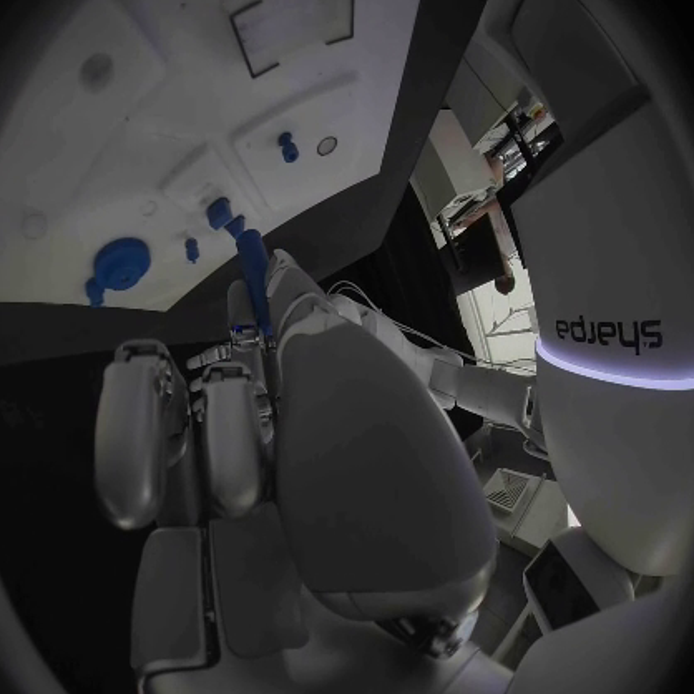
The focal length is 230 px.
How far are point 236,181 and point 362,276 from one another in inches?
48.09

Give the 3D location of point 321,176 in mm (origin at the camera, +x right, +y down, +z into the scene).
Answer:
(-28, -165, 240)

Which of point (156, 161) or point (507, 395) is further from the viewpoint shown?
point (507, 395)

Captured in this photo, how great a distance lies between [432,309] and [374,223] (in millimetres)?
1060

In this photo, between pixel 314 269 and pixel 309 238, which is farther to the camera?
pixel 314 269

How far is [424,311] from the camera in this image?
4.665 ft

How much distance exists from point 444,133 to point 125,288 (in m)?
1.646

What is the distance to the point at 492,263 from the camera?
4.284ft

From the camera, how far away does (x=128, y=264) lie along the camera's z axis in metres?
0.144

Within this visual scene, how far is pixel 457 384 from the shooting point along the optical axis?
1.565ft

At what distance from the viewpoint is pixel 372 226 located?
50.1 centimetres

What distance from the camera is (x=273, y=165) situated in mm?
180

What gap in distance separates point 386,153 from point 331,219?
138 millimetres

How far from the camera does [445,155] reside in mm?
1127

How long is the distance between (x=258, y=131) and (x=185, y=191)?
7.5 centimetres

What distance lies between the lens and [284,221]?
0.293m

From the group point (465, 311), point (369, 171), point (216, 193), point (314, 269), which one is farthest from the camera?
point (465, 311)

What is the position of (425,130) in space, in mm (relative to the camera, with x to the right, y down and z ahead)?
(112, -235, 244)

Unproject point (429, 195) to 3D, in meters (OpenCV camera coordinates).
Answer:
(0.558, -0.807, 1.323)

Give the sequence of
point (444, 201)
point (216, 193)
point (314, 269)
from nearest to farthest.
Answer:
point (216, 193), point (314, 269), point (444, 201)

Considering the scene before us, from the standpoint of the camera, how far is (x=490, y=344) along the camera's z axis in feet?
11.851

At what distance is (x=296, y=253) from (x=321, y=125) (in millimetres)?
264

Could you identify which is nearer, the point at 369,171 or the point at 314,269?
the point at 369,171
